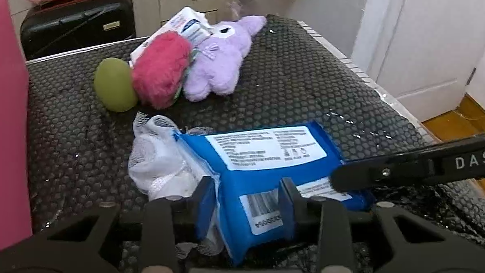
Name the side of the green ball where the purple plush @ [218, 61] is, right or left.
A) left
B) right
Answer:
B) right
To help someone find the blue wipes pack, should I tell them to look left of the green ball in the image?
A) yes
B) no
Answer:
B) no
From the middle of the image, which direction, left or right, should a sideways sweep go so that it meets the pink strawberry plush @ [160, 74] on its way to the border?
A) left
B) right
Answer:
A) left
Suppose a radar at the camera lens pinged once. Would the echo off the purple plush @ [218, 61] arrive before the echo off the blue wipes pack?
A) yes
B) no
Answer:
B) no
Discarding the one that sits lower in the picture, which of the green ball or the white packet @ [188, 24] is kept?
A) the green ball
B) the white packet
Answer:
B) the white packet
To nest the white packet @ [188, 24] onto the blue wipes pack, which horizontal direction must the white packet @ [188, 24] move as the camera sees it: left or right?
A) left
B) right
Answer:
B) right
